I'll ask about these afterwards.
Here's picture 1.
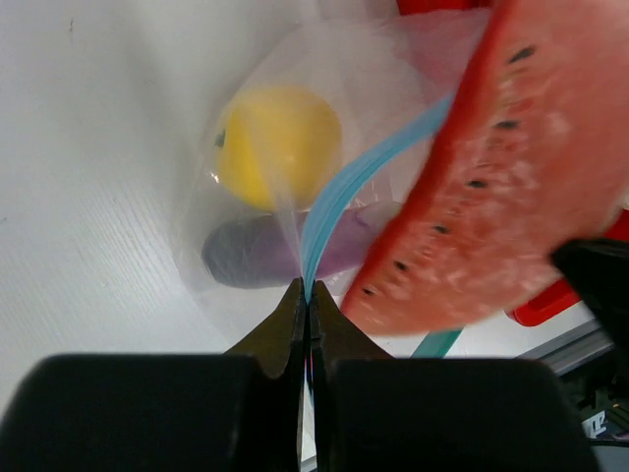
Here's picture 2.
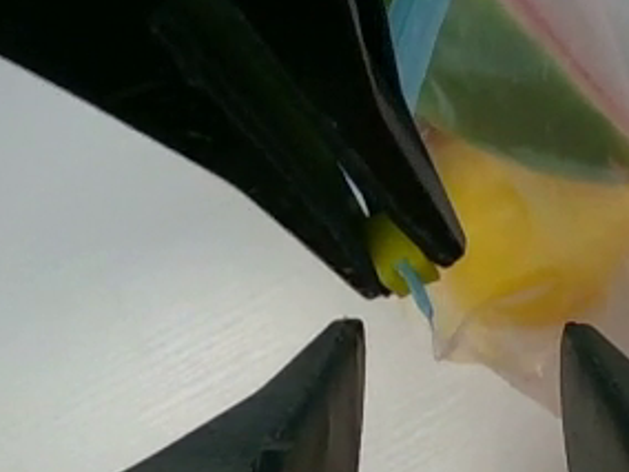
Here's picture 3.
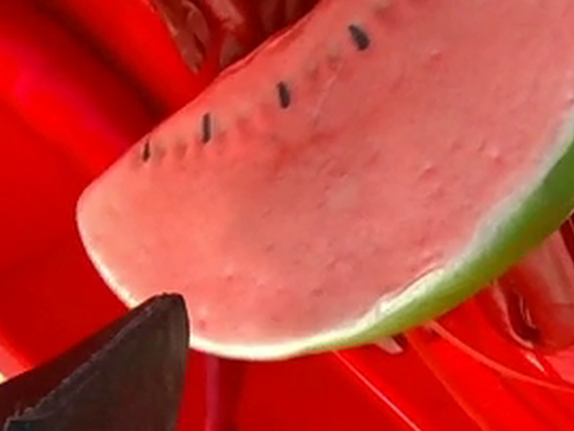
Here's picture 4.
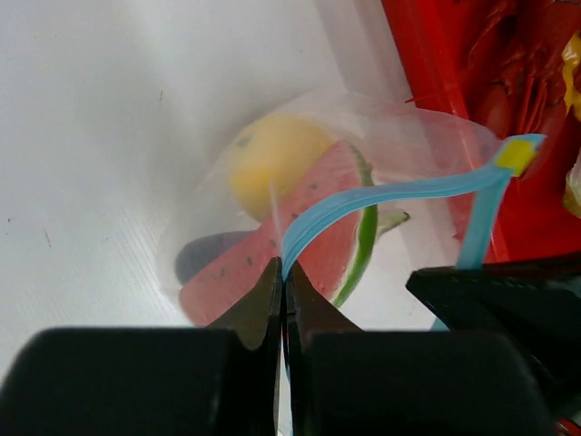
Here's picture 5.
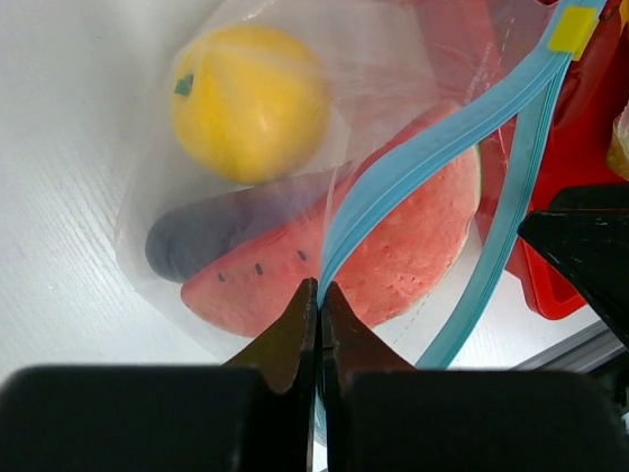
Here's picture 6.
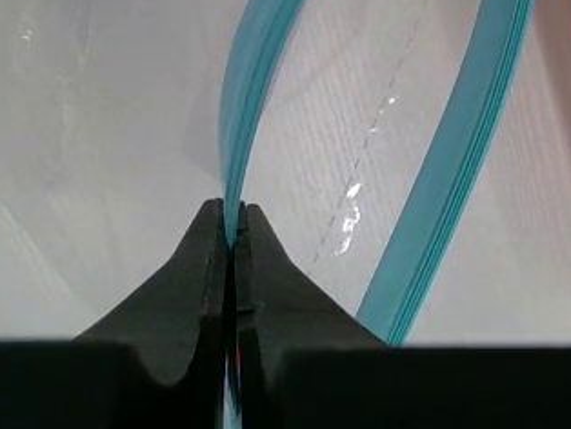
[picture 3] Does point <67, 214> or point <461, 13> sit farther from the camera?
Point <67, 214>

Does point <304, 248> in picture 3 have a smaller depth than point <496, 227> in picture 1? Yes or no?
No

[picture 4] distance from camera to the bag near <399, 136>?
33.4 cm

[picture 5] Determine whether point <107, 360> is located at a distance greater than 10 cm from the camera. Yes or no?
Yes

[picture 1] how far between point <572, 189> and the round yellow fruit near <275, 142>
15.9 cm

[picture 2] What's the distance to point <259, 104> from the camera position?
11.3 cm

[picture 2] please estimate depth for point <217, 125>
11.2 cm

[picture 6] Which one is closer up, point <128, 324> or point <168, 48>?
Point <128, 324>

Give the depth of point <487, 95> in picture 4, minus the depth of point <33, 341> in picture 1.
4.8 cm

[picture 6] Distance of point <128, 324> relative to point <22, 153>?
21.8 cm

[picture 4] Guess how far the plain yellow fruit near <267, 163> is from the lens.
31.1 cm

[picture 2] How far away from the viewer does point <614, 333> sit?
30.0 cm

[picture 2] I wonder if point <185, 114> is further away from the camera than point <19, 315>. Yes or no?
No

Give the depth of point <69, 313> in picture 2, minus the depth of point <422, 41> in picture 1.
9.1 cm

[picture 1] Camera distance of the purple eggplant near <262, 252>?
29.0 cm

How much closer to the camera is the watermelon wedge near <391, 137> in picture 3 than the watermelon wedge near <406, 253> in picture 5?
2.9 cm

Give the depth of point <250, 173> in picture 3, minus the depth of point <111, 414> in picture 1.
13.7 cm

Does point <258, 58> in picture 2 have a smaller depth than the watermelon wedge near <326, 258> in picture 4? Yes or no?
Yes

